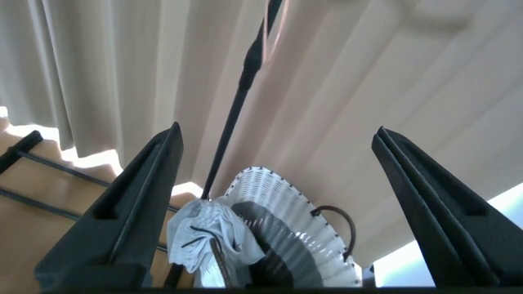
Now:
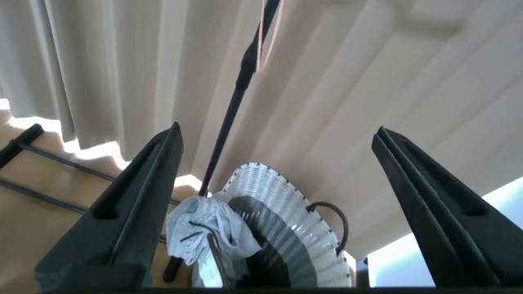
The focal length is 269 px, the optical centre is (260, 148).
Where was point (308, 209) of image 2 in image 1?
[313, 213]
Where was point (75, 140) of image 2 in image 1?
[73, 148]
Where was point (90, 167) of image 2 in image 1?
[88, 174]
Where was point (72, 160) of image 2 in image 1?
[70, 167]
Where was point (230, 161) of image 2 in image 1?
[232, 167]
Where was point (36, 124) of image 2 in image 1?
[34, 131]
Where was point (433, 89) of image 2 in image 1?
[437, 89]
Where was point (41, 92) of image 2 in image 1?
[39, 99]
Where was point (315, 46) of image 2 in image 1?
[317, 47]
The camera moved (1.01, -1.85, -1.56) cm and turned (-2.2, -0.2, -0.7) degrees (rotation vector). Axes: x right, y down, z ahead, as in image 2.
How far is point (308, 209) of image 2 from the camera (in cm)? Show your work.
Match in image 1: (313, 213)
Lens distortion: small
Corrected for the turn = (313, 213) rotated by (2.2, 0.2, 0.7) degrees = (313, 203)
Disparity in y = 203 − 209 = -6 px, too small to triangulate
Depth by eye ≈ 76.7 cm
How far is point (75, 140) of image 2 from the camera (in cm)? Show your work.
Match in image 1: (73, 148)
Lens distortion: small
Corrected for the turn = (73, 148) rotated by (2.2, 0.2, 0.7) degrees = (74, 135)
Disparity in y = 135 − 140 = -5 px, too small to triangulate
Depth by eye ≈ 105.0 cm
